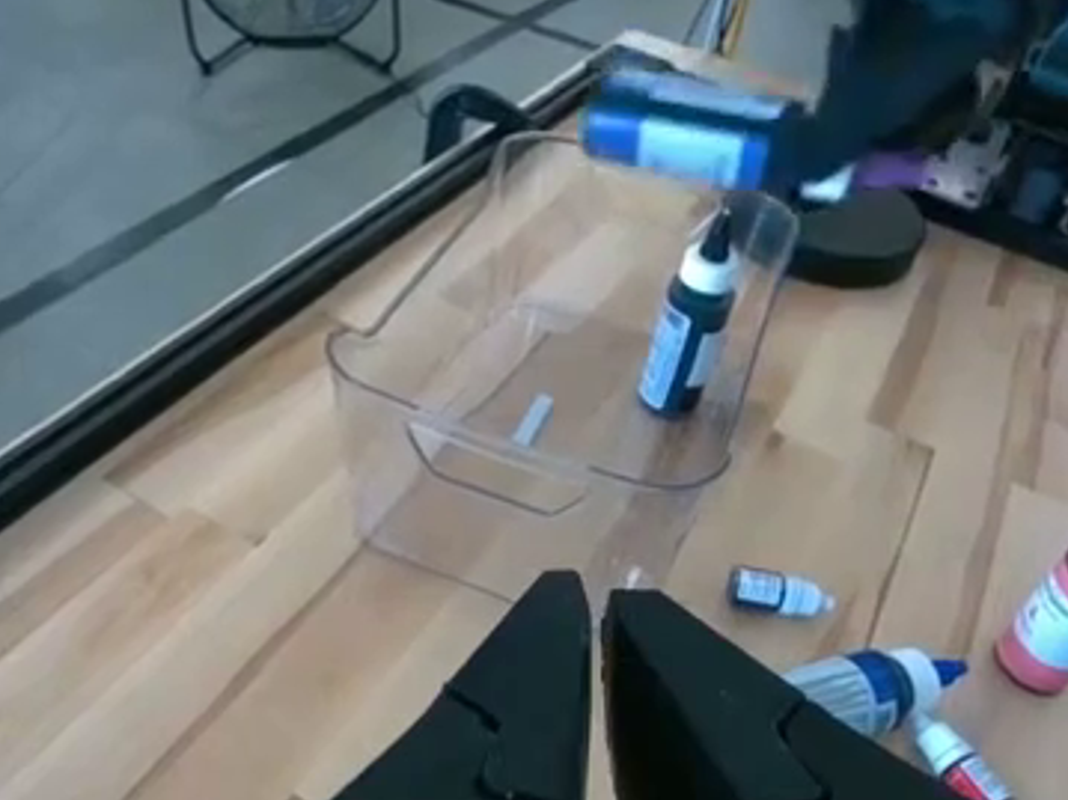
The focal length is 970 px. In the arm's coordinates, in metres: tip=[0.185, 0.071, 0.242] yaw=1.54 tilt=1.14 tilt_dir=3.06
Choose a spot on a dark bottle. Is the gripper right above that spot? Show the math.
Dark bottle: pixel (688, 337)
Going straight down, the gripper lands: below the image
Error right in the image ≈ 0.103 m
Error up in the image ≈ 0.337 m
Image right, in the arm's axes = (cos(yaw), sin(yaw)) = (cos(1.54), sin(1.54)) = (0.031, 1.000)
Image up, in the arm's axes = (-sin(yaw), cos(yaw)) = (-1.000, 0.031)
Move = error right × image right + error up × image up = 0.103 × (0.031, 1.000) + 0.337 × (-1.000, 0.031) = (-0.334, 0.113) m
Target = tip + move = (0.185, 0.071) + (-0.334, 0.113) = (-0.149, 0.184) m
Length of the move = √((-0.334)² + 0.113²) = 0.353 m
Lined up (within 0.02 m)? 0.353 ≥ 0.02, so no
